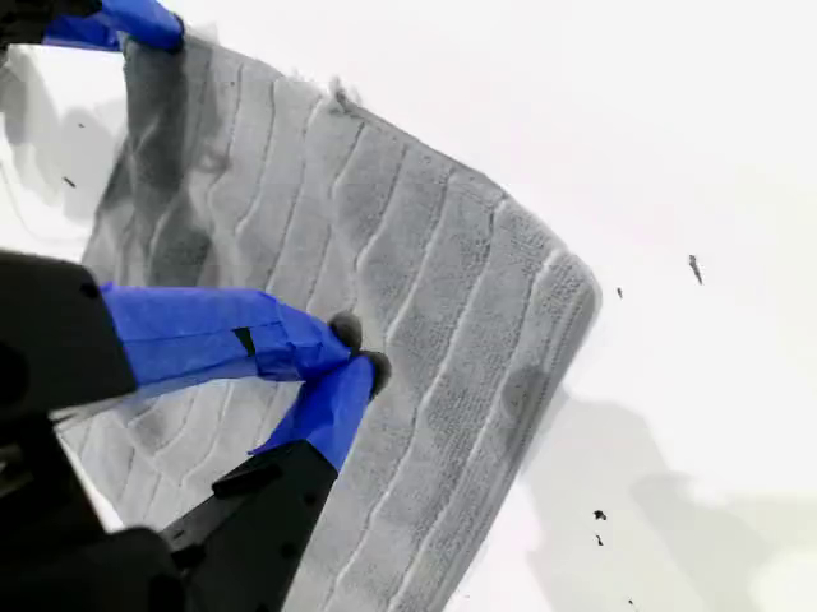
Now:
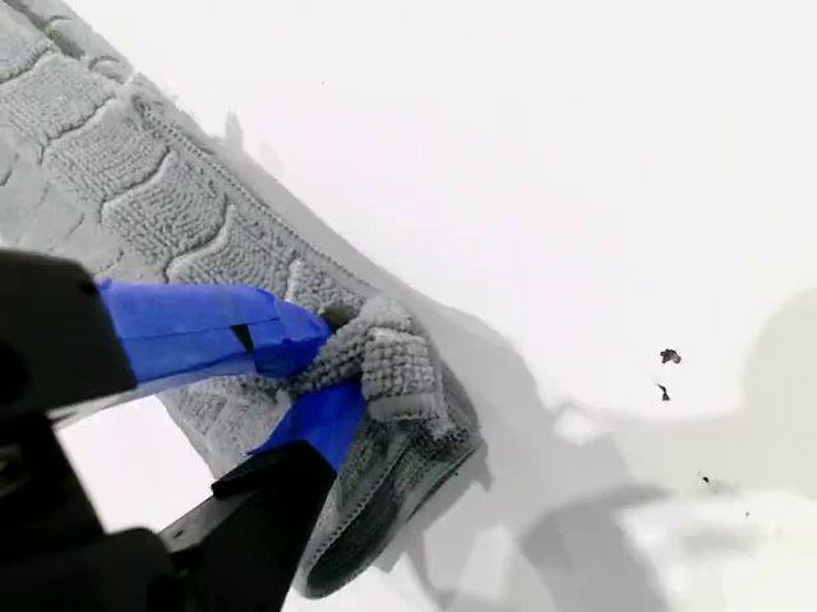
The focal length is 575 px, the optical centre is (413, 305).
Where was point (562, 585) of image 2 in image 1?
out of view
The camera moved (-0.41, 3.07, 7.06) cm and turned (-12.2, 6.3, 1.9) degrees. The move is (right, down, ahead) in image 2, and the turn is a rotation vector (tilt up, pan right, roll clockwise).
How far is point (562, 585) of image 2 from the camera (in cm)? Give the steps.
Match in image 1: out of view, so can't triangulate
Depth ≈ 14.7 cm
